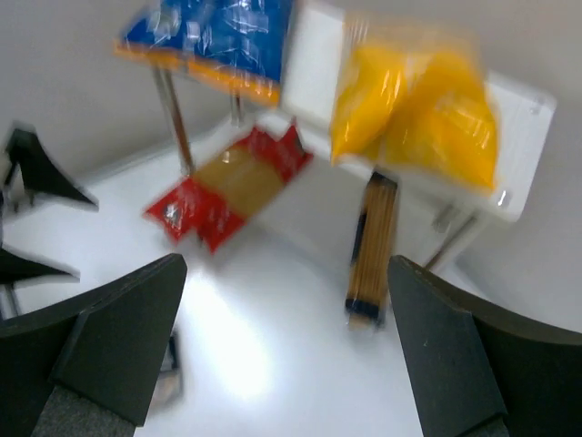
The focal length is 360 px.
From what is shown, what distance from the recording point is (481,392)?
0.07 m

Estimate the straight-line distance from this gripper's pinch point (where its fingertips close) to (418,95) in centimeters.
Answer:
20.4

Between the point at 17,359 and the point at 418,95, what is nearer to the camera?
the point at 17,359

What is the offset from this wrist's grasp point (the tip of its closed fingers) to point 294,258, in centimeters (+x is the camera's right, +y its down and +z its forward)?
(-0.4, 6.2, 53.9)

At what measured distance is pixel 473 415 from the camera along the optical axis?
78mm

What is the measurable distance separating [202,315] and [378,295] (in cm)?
30.2

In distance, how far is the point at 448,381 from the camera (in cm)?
9.0

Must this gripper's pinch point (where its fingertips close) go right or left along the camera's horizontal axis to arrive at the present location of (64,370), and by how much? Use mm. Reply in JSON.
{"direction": "left", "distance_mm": 44}

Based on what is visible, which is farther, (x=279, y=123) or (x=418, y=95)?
(x=279, y=123)

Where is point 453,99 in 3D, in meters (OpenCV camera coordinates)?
(0.130, -0.098, 0.298)

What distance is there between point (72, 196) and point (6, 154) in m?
0.09

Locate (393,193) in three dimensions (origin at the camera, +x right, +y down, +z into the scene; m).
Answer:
(0.173, -0.041, 0.657)

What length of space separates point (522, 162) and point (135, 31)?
0.44 metres

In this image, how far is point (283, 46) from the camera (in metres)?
0.41

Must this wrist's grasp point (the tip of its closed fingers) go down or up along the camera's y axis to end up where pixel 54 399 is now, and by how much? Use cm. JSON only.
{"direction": "down", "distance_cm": 1.8}

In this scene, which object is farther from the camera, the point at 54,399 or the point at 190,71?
the point at 190,71

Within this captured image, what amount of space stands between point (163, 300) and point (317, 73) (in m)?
0.37

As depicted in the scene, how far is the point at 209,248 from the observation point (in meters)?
0.60

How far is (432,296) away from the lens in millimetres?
100

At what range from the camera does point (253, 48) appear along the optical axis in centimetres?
38.6

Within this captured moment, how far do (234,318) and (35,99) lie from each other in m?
0.50

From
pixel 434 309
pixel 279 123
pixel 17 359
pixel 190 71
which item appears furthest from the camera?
pixel 279 123

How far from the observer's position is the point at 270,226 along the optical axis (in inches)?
25.38

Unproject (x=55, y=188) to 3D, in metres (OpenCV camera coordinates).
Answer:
(-0.276, -0.030, 0.399)

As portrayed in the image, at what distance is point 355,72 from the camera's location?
32.4cm

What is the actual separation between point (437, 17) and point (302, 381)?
583 mm

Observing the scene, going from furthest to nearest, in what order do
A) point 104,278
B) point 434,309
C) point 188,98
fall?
point 188,98, point 104,278, point 434,309
